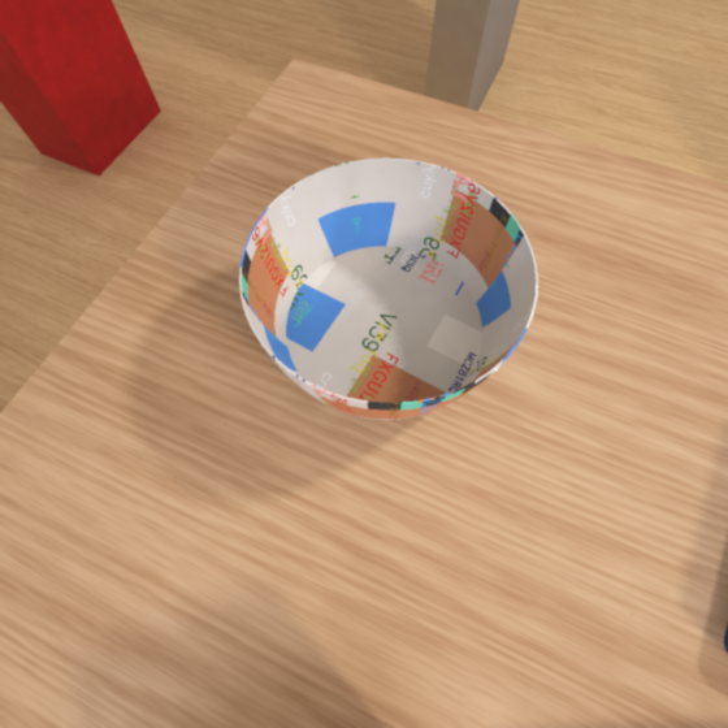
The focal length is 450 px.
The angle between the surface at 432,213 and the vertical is 12°.
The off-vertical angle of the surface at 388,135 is 90°.
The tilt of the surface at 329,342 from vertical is 90°.
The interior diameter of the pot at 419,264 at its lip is 0.18 m.
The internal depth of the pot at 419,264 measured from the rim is 0.07 m.
